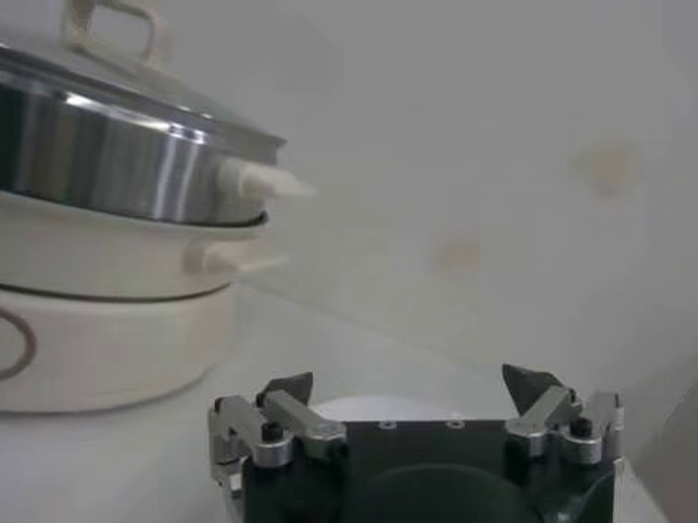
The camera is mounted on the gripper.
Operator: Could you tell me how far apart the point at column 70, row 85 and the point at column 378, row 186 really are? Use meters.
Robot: 0.432 m
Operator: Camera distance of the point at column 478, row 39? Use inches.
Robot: 23.6 in
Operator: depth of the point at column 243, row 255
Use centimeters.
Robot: 35.7 cm
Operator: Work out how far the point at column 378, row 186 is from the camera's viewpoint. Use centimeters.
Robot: 65.4 cm
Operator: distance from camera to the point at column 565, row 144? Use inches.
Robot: 23.6 in
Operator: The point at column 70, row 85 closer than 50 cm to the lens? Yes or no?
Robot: yes
